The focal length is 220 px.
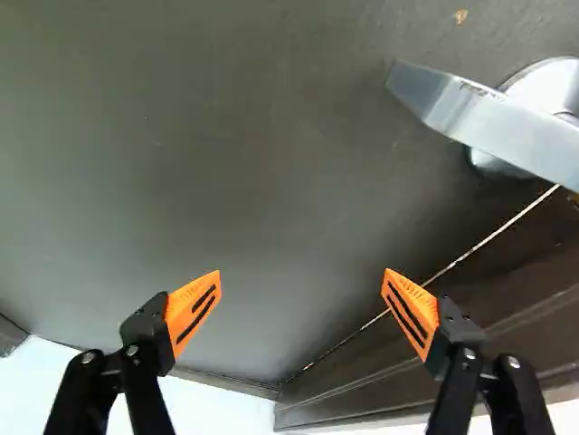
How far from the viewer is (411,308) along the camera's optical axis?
0.138 metres

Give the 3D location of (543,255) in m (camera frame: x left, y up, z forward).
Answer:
(-0.216, -0.024, 0.182)

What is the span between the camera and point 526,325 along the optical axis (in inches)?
6.96

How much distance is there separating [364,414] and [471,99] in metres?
0.438

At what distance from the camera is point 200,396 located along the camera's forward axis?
0.739 metres

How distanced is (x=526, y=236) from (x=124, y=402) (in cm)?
104.9

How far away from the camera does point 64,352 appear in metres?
0.705

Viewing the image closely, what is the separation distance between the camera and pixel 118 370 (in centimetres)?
9.9

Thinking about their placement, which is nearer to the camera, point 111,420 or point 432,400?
point 432,400

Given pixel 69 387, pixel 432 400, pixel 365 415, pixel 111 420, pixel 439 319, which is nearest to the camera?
pixel 69 387

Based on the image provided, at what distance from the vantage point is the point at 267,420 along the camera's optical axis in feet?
2.483

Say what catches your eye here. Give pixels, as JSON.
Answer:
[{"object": "silver lever handle", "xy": [498, 122]}]

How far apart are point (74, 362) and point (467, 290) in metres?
0.336

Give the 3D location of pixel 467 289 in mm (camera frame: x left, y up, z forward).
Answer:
(-198, -71, 247)

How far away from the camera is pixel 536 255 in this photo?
18.7 cm

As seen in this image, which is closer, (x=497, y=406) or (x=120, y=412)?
(x=497, y=406)

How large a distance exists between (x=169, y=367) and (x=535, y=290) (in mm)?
283

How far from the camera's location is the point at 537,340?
6.53 inches
